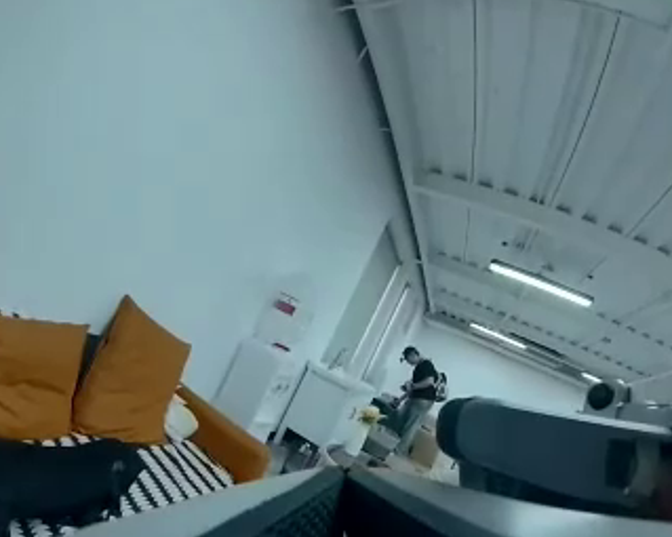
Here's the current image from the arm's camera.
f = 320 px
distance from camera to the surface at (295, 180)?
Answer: 6.0 feet
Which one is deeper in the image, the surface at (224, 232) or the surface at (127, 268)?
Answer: The surface at (224, 232)
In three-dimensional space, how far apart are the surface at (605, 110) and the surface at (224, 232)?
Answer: 7.3 feet
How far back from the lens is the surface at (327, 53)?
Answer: 5.5 feet
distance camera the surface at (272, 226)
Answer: 5.8 feet
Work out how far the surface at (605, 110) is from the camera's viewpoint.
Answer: 4.8 feet
